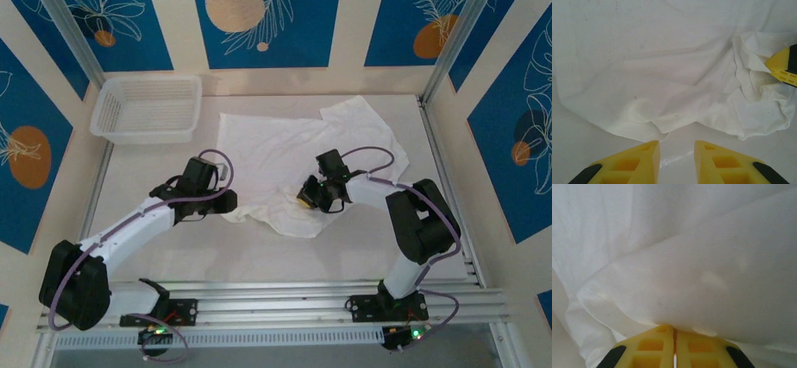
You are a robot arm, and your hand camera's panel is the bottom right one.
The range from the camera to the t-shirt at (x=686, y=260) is 86mm.
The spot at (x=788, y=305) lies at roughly 66mm from the camera.
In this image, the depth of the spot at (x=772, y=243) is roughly 60mm.
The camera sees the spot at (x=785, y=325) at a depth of 70mm.
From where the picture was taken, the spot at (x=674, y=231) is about 86mm away.
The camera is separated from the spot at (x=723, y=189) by 63mm.
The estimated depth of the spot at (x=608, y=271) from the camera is 107mm.
